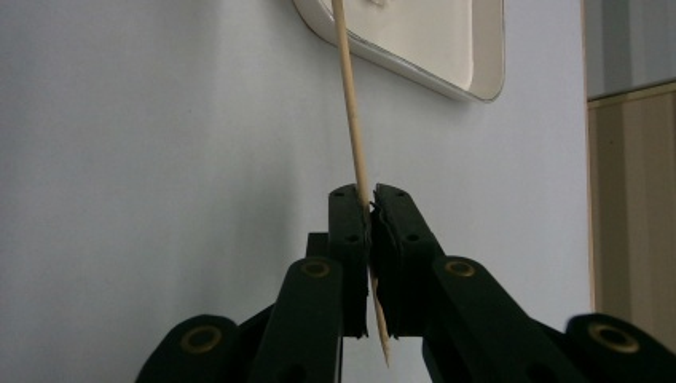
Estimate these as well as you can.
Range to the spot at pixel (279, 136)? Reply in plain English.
Approximately 13 cm.
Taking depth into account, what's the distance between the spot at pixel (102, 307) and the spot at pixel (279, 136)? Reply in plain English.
Somewhere around 8 cm.
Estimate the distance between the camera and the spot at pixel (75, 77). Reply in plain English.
The depth is 9 cm.
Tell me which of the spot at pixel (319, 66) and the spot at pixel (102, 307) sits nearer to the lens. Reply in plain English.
The spot at pixel (102, 307).
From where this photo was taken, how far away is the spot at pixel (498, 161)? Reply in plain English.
The spot at pixel (498, 161) sits about 24 cm away.
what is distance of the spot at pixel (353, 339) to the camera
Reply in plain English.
I'd say 15 cm.
